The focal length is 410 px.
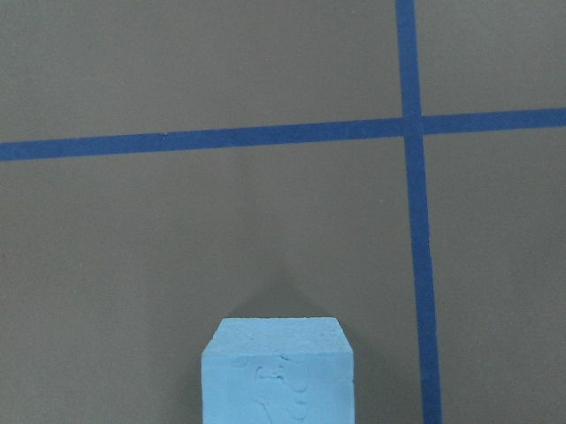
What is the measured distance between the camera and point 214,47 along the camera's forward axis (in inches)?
8.64

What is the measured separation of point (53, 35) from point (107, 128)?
0.06 metres

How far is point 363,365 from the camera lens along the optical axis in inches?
8.52

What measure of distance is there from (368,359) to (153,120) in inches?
6.72

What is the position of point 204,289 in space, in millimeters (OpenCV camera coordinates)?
(-42, 40, 218)

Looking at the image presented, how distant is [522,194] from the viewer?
216 millimetres

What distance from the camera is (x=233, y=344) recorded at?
0.17 metres

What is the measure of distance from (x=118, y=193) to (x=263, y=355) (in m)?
0.12

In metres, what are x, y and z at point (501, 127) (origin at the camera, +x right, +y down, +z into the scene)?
(0.116, -0.046, 0.217)

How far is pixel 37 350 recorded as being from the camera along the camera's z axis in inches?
8.60

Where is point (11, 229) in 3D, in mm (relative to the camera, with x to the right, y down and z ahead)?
(-146, 8, 220)

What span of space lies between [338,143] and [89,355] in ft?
0.57

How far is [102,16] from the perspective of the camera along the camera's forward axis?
0.22m

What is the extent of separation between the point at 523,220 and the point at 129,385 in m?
0.23

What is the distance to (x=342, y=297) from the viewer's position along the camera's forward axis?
8.54 inches

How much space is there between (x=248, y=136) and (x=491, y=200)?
0.13m

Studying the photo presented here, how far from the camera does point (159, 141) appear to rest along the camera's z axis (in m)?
0.22

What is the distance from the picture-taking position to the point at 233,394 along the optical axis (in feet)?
0.51
